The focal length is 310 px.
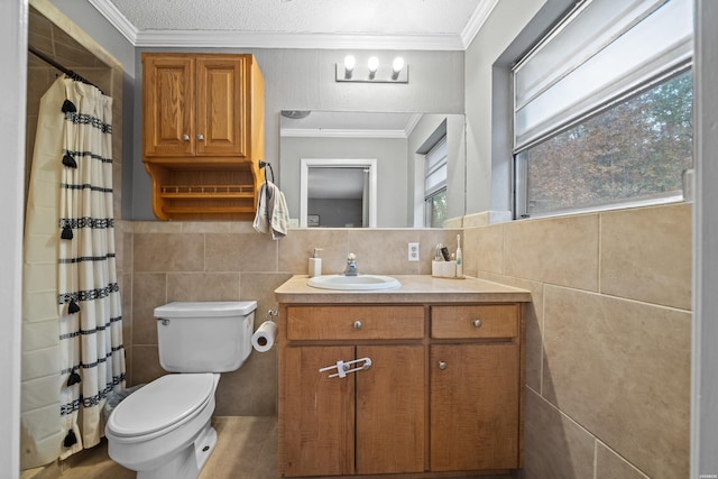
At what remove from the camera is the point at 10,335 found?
0.41 m

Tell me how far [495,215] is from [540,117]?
0.52 meters

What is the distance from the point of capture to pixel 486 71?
176 centimetres

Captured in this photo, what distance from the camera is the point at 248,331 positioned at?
5.82 feet

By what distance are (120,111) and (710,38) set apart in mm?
2432

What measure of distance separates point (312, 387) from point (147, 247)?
1.41 m

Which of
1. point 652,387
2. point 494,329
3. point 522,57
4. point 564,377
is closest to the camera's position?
point 652,387

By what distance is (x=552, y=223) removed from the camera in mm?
1166

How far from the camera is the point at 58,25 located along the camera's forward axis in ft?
4.68

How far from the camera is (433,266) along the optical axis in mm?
1868

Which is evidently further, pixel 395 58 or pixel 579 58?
pixel 395 58

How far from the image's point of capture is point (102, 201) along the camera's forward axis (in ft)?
5.24

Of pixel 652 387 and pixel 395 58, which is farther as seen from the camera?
pixel 395 58

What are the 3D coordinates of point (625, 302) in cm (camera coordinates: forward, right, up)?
(89, 77, -18)

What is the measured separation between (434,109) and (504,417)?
5.79ft

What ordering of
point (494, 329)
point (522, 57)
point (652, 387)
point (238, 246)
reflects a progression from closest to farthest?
point (652, 387)
point (494, 329)
point (522, 57)
point (238, 246)

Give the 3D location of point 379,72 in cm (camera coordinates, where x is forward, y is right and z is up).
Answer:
(199, 13, 108)

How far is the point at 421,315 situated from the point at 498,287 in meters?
0.41

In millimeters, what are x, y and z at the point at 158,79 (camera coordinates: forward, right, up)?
(1698, -1109, 888)

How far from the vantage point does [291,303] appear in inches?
50.6

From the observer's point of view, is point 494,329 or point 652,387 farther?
point 494,329

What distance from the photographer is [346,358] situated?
4.22 feet

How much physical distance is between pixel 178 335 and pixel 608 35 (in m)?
2.33
